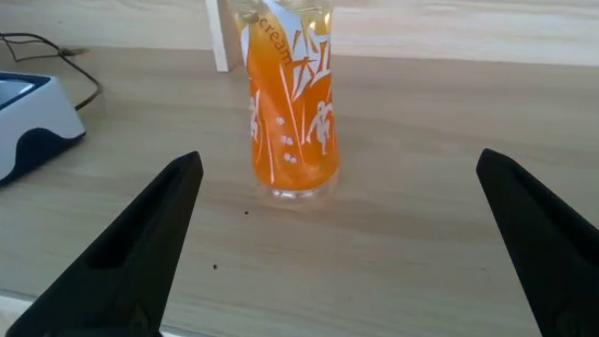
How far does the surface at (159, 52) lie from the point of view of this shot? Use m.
Approximately 0.671 m.

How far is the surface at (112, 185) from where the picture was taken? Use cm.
Roughly 33.0 cm.

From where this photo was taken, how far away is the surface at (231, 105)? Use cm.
46.1 cm from the camera.

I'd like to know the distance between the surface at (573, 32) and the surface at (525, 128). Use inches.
Estimated: 9.1 in.

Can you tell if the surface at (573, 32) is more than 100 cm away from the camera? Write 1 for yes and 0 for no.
0

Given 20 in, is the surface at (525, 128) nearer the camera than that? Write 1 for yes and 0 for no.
1

